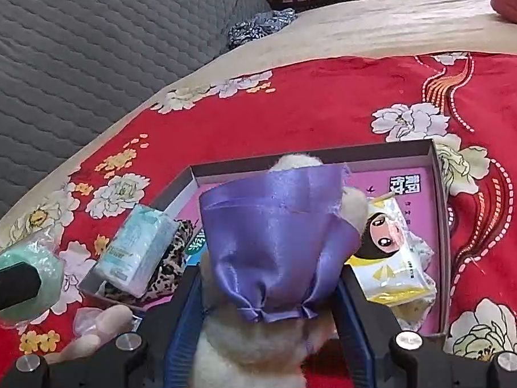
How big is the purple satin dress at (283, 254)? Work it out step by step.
Real size ≈ 4.5 cm
Edges: (273, 170), (292, 319)
Size in pixels = √((292 − 273)² + (319 − 170)²) = 150 px
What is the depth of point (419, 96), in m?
0.462
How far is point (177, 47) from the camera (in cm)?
112.0
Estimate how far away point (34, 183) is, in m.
0.653
